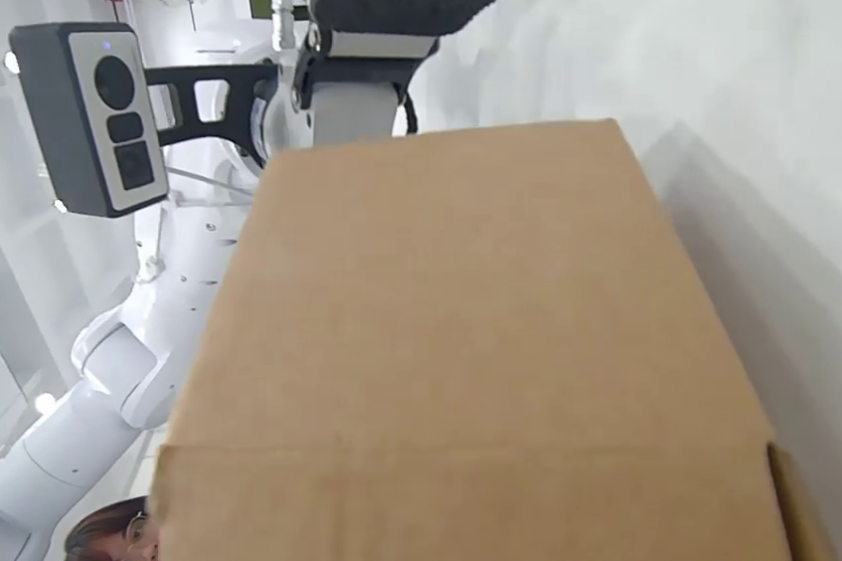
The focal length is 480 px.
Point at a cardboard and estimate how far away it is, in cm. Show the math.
Pixel: (474, 545)
Opposite edges: (152, 495), (769, 470)
Size in pixels = sqrt((769 - 152)^2 + (495 - 470)^2) = 618 px
Real size ≈ 7.1 cm
Distance = focal length * real size / size in pixels = 480 * 7.1 / 618 = 5.5 cm
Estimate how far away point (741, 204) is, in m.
0.084
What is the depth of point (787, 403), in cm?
8.0
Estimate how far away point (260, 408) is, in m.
0.060
